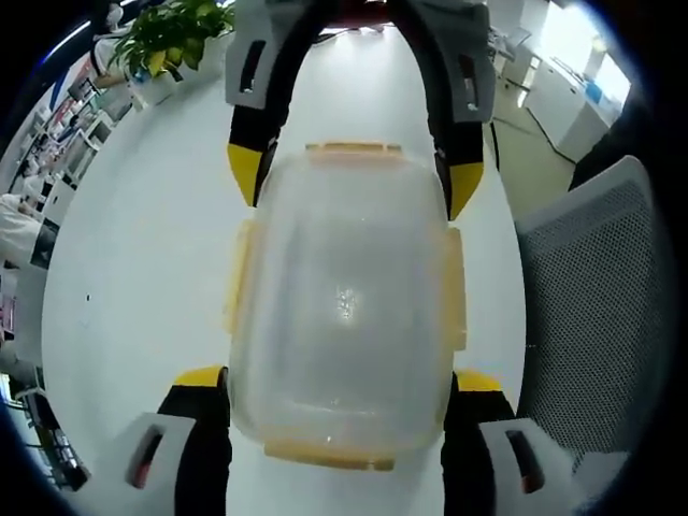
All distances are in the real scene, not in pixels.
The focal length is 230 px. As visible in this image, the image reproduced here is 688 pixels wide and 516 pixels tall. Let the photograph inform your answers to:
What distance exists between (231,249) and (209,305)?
5.8cm

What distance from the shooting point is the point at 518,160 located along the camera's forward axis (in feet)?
4.096

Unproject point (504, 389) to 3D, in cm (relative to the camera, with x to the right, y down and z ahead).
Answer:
(14.5, 11.1, 14.1)

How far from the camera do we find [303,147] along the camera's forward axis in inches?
9.25

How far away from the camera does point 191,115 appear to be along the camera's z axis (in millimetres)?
310

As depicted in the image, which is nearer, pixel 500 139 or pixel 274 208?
pixel 274 208

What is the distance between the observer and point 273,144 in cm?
10.9

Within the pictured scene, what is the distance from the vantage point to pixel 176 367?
16.6 centimetres

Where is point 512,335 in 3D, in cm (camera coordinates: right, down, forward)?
(15.4, 6.3, 15.5)

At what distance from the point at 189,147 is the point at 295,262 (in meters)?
0.307

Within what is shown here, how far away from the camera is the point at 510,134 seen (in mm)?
1336

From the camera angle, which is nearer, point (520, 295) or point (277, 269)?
point (277, 269)

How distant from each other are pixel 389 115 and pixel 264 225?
0.224 m

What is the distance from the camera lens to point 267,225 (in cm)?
15.5

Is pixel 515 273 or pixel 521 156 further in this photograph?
pixel 521 156

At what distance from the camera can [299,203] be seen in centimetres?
15.8

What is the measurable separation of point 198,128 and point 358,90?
277 millimetres
